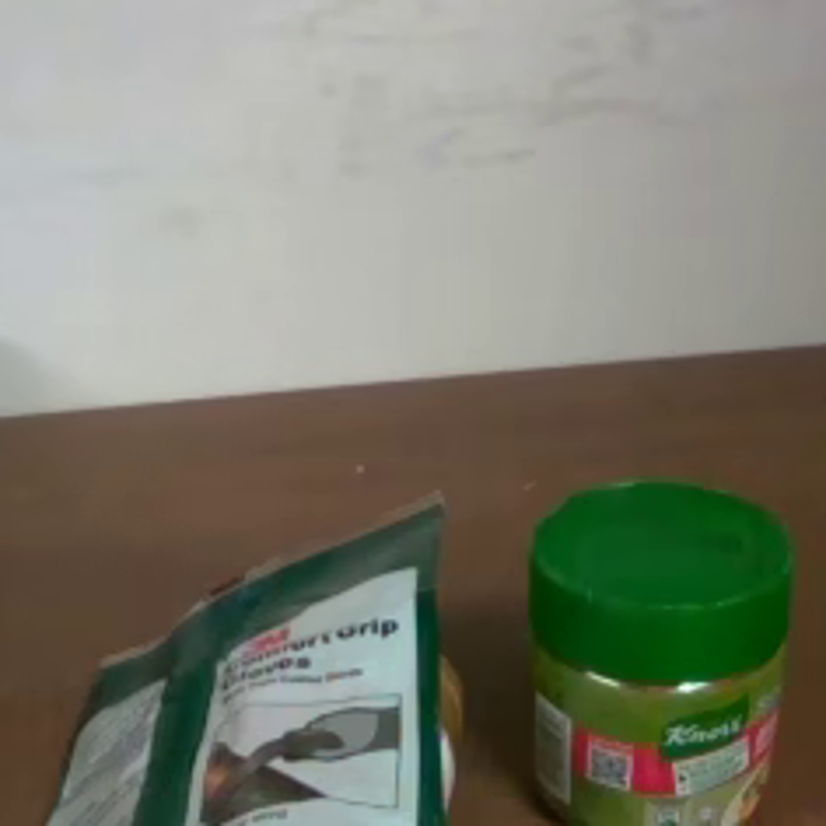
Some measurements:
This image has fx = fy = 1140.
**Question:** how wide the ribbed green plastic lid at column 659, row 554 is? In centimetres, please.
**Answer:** About 6.1 cm

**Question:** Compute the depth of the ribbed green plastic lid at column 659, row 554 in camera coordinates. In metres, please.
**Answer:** About 0.289 m

